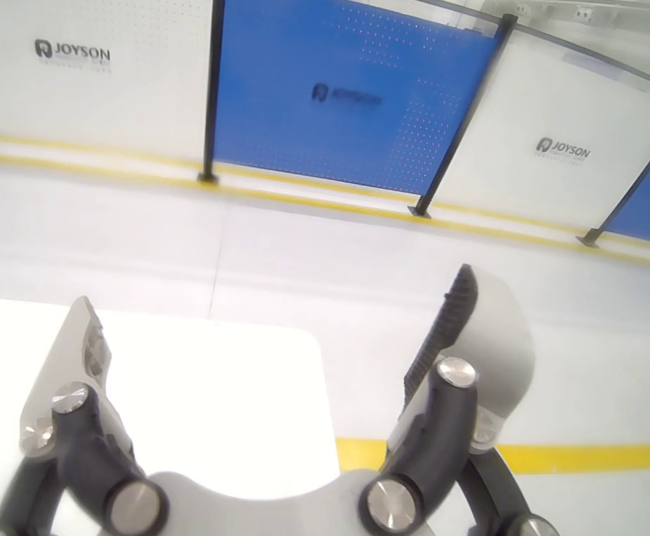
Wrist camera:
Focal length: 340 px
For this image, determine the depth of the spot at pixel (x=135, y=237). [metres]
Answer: It's about 1.46 m away.
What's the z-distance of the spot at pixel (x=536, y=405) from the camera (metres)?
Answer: Somewhere near 1.34 m.
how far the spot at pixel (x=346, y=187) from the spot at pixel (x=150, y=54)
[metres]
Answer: Straight line: 1.36 m.
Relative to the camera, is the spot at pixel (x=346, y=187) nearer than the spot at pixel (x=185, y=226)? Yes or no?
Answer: No
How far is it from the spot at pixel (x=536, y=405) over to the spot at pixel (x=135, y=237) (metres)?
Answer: The distance is about 1.80 m.
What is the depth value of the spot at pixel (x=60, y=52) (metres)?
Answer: Its depth is about 1.54 m.
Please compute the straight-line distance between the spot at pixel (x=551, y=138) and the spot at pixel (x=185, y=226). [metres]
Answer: I'd say 2.33 m.
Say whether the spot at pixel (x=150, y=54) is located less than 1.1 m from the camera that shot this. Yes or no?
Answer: No
